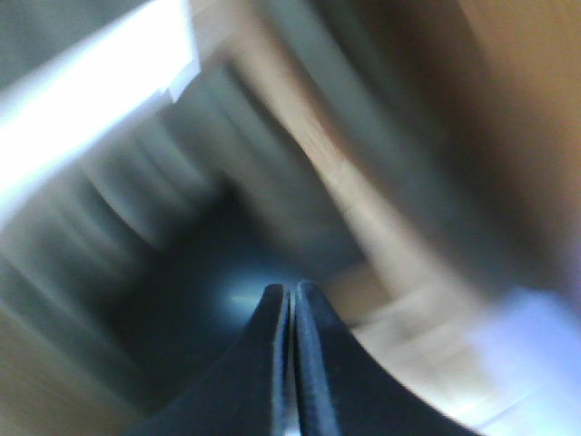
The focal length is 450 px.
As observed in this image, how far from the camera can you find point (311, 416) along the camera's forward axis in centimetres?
7.8

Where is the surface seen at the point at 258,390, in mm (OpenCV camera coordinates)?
(-5, 29, 70)

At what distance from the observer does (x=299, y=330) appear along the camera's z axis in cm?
10.3

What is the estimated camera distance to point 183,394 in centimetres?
6.7

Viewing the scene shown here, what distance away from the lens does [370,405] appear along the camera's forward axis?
6.6 cm

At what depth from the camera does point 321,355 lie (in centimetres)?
8.2

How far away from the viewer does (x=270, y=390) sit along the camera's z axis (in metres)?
0.070

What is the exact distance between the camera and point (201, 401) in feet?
0.217

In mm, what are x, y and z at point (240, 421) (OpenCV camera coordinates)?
(-7, 29, 60)

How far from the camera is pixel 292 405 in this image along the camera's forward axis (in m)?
0.201

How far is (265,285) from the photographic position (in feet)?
3.153
